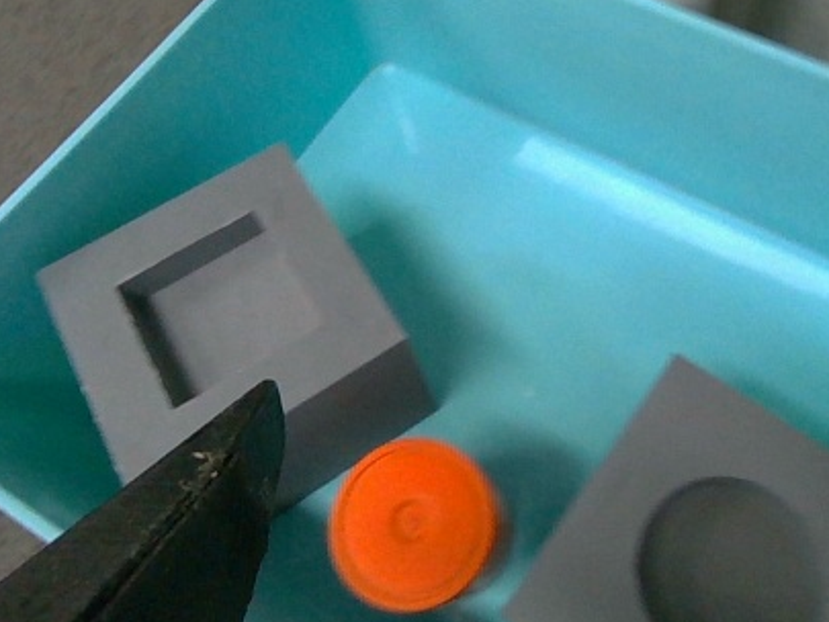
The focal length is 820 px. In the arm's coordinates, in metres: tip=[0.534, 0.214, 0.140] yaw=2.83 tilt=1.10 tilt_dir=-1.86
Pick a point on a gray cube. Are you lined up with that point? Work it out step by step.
Gray cube: at (232, 287)
Spot straight below the gripper: (588, 583)
Error right in the image ≈ -0.116 m
Error up in the image ≈ 0.092 m
Image right, in the arm's axes = (cos(yaw), sin(yaw)) = (cos(2.83), sin(2.83)) = (-0.952, 0.307)
Image up, in the arm's axes = (-sin(yaw), cos(yaw)) = (-0.307, -0.952)
Move = error right · image right + error up · image up = -0.116 · (-0.952, 0.307) + 0.092 · (-0.307, -0.952) = (0.082, -0.123) m
New position = tip + move = (0.534, 0.214) + (0.082, -0.123) = (0.616, 0.091) m
Distance to move = √(0.082² + (-0.123)²) = 0.148 m
Lined up (within 0.02 m)? 0.148 ≥ 0.02, so no
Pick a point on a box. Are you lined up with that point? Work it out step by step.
Box: at (586, 181)
Spot straight below the gripper: (588, 583)
Error right in the image ≈ 0.006 m
Error up in the image ≈ 0.178 m
Image right, in the arm's axes = (cos(yaw), sin(yaw)) = (cos(2.83), sin(2.83)) = (-0.952, 0.307)
Image up, in the arm's axes = (-sin(yaw), cos(yaw)) = (-0.307, -0.952)
Move = error right · image right + error up · image up = 0.006 · (-0.952, 0.307) + 0.178 · (-0.307, -0.952) = (-0.060, -0.168) m
New position = tip + move = (0.534, 0.214) + (-0.060, -0.168) = (0.474, 0.046) m
Distance to move = √((-0.060)² + (-0.168)²) = 0.178 m
Lined up (within 0.02 m)? 0.178 ≥ 0.02, so no
